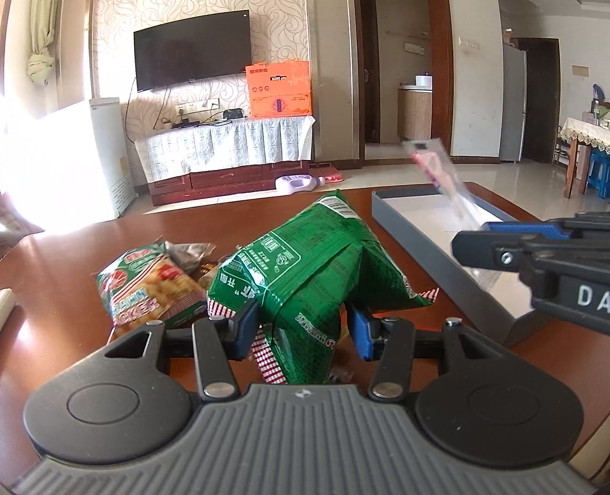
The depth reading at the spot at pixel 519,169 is two hundred sixty-four centimetres.
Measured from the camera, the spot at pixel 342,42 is one hundred ninety-six centimetres away.
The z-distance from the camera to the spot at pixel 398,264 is thirty-four centimetres.
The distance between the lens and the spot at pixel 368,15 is two hundred ninety centimetres.
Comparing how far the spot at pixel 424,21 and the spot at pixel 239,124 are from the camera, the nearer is the spot at pixel 239,124.
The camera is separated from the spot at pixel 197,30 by one hundred sixty-eight centimetres.
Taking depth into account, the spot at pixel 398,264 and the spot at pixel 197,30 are two hundred thirty-four centimetres apart.
